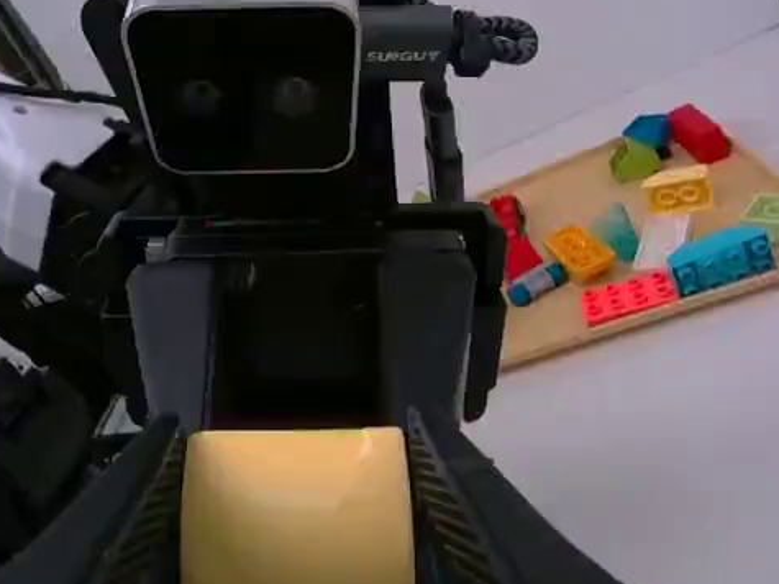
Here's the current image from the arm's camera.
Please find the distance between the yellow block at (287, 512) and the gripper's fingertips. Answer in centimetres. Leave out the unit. 1.0
